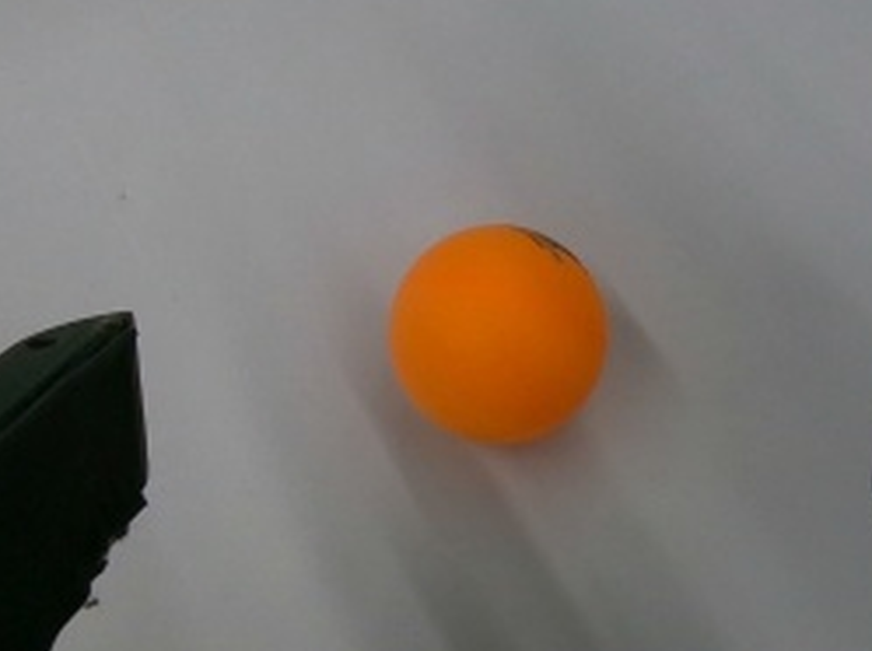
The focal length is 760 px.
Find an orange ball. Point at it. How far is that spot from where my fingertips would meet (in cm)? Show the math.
Where the fingertips would meet: at (493, 327), depth ~ 11.2 cm
Orange ball: at (499, 334), depth ~ 12.5 cm
Ahead = object depth - fingertip depth = 12.5 - 11.2 = 1.3 cm
Right of the fingertips ~ 0.2 cm
Down from the fingertips ~ 0.2 cm
Straight-line distance = sqrt(ahead**2 + right**2 + down**2) = sqrt(1.3**2 + 0.2**2 + 0.2**2) = 1.3 cm
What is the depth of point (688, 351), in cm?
16.0
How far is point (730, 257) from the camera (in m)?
0.168
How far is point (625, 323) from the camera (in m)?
0.163
